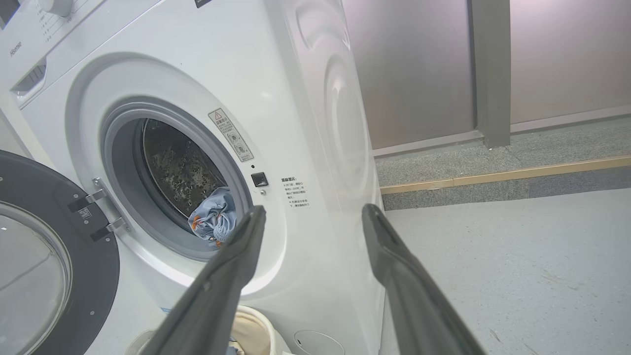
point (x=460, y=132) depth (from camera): 110.5 centimetres
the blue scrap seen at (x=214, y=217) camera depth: 47.3 centimetres
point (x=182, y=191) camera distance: 56.3 centimetres
